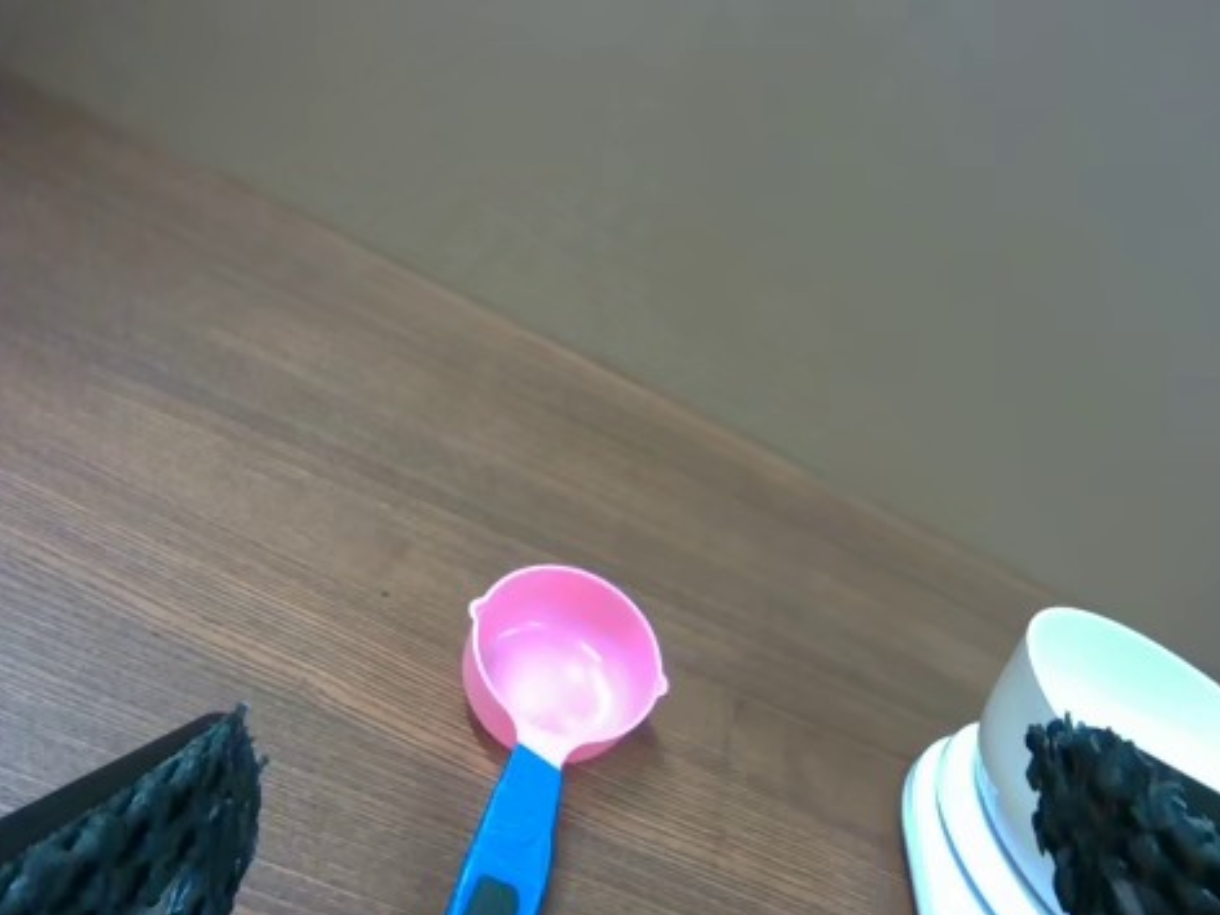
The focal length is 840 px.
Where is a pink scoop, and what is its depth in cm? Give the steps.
Position in the image: (564, 662)
Opposite edges: (494, 584), (617, 737)
Size in pixels = √((617 − 494)² + (737 − 584)²) = 196 px
True size ≈ 7.4 cm
Depth = focal length × true size ÷ size in pixels = 840 × 7.4 ÷ 196 = 31.7 cm
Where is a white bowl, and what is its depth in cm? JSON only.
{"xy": [1092, 673], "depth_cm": 38.7}
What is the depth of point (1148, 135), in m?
0.522
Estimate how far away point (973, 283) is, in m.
0.574
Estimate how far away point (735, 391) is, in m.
0.629
